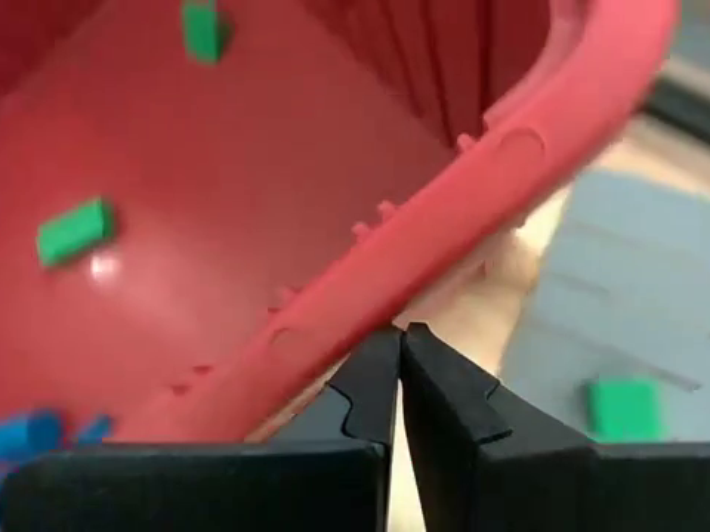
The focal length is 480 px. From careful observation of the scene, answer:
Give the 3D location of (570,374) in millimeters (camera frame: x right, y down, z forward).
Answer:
(125, 63, 277)

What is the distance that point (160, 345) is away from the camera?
291 mm

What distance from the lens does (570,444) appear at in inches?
2.21

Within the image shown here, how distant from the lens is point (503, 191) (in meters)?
0.096

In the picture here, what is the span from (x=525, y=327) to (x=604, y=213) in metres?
0.084

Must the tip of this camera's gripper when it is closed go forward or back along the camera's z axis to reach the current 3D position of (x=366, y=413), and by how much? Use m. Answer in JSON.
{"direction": "back", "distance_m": 0.044}

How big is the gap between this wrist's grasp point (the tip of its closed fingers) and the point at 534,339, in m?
0.203

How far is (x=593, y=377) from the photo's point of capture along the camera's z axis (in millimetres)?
273

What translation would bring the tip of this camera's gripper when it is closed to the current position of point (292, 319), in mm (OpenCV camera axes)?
(-26, -5, 0)

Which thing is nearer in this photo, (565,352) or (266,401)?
(266,401)

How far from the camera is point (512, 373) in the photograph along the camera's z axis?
0.939ft

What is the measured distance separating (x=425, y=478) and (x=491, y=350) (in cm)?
21.8

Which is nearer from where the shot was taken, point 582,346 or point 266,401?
point 266,401

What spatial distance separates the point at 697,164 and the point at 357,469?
1.073 ft

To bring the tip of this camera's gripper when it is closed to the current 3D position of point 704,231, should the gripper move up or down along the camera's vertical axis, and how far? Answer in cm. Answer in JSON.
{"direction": "up", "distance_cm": 3.8}

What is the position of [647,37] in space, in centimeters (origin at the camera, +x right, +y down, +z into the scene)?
(5.5, -4.3, 8.9)

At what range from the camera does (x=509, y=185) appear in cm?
9.6

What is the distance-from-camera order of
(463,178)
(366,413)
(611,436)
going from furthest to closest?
(611,436), (463,178), (366,413)

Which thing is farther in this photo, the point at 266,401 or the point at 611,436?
the point at 611,436

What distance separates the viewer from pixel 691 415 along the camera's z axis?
256 millimetres

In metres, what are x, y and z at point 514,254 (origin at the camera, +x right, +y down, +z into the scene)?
(0.097, -0.007, 0.293)

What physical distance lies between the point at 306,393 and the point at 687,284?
0.255 metres

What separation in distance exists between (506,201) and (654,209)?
238 mm

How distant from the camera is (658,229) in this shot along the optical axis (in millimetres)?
279

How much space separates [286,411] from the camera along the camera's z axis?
0.113 meters

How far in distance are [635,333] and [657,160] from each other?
0.106m

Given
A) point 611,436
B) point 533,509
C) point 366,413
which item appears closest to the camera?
point 533,509
